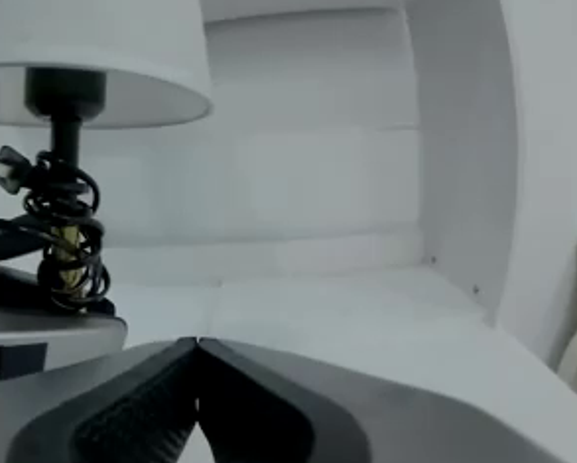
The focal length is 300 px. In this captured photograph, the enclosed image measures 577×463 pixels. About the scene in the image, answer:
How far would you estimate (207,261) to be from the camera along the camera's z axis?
59.7cm

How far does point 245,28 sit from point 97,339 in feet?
1.885

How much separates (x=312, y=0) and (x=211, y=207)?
43.3 cm

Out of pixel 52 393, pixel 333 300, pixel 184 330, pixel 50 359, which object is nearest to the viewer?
pixel 52 393

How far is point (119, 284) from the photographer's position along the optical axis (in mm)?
587

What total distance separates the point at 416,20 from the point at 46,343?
689 millimetres

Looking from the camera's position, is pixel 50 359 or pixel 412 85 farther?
pixel 412 85

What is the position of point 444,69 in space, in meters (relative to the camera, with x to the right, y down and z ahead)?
(0.275, -0.258, 0.462)

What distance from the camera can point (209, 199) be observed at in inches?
22.75

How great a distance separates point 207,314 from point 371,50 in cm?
57.7

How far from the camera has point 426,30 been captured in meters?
0.472

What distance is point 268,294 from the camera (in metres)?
0.558

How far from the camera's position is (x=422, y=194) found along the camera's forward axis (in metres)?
0.612

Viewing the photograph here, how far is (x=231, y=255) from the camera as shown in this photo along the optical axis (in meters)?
0.600

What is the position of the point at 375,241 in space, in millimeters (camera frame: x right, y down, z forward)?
(178, 21, 632)

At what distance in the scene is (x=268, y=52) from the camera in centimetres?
51.1

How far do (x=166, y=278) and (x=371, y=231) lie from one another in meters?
0.438

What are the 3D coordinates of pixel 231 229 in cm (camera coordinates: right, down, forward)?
(-11.4, -0.3, 59.9)

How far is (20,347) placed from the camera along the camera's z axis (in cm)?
9.4

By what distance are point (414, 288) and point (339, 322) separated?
0.550 feet

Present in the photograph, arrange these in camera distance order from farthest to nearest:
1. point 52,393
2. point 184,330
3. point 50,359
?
point 184,330
point 50,359
point 52,393

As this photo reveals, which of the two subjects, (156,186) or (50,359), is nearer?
(50,359)

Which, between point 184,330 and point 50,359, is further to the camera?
point 184,330
